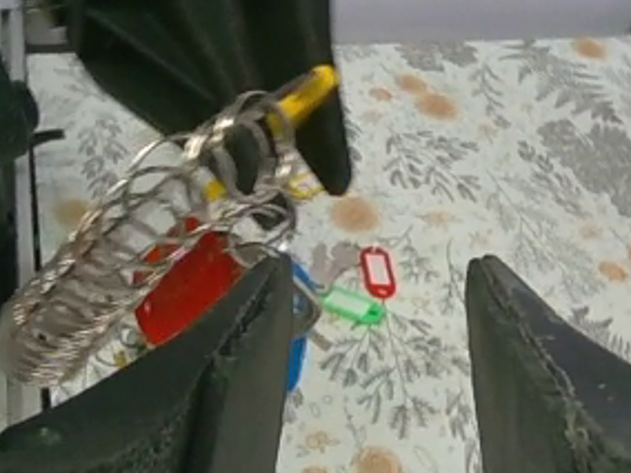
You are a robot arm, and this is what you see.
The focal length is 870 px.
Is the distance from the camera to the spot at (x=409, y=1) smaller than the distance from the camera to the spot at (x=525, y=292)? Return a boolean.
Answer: False
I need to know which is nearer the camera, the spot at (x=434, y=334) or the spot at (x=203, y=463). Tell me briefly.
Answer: The spot at (x=203, y=463), I think.
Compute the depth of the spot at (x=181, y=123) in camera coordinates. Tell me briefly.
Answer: Approximately 25.1 cm.
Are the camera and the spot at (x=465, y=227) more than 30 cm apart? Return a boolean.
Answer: True
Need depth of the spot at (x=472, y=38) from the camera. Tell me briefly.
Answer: Close to 99.6 cm.
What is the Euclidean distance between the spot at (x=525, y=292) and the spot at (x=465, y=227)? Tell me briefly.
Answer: 57.8 cm
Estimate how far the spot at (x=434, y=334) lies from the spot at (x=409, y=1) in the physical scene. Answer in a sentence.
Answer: I get 46.2 cm.
